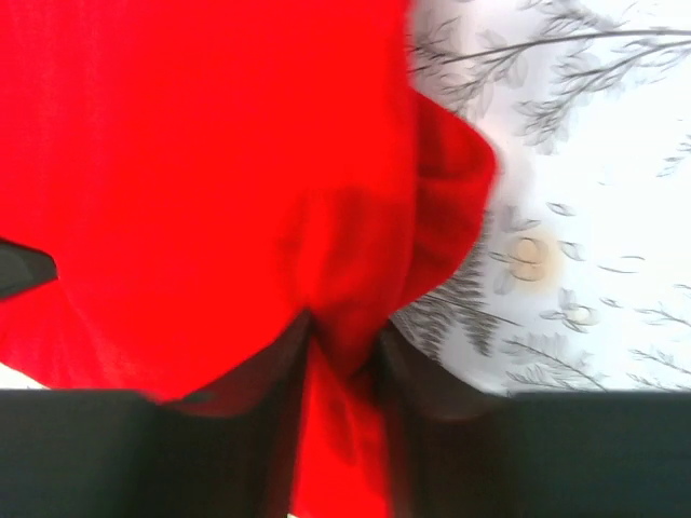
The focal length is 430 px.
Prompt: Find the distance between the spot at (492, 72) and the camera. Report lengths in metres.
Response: 0.108 metres from the camera.

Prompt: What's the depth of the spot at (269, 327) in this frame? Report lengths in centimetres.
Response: It's about 16.6 centimetres away.

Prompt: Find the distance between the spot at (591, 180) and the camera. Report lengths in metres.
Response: I'd say 0.107 metres.

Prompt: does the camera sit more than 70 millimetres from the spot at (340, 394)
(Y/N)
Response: Y

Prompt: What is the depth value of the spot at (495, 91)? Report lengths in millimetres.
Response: Estimated at 109 millimetres.

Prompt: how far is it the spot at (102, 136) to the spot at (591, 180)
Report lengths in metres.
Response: It's about 0.175 metres.

